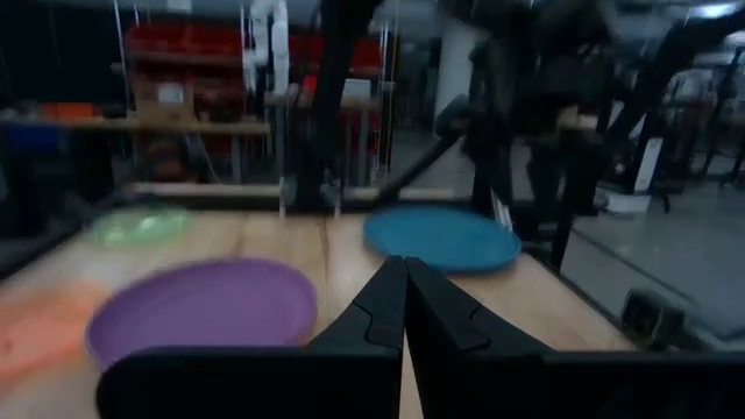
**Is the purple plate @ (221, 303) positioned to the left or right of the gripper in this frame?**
My answer: left.

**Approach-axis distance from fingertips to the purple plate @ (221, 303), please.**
Around 0.249 m to go.

